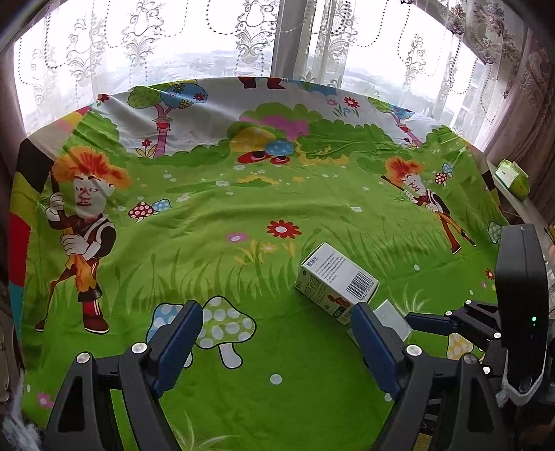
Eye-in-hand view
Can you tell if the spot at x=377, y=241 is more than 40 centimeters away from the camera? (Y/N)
N
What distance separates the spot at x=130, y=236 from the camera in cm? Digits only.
22.5
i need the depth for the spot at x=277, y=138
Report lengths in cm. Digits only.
40.7
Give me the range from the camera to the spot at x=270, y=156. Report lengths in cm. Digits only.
39.3
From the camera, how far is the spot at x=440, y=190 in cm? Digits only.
40.0
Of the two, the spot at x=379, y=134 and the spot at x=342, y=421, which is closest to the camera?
spot at x=342, y=421
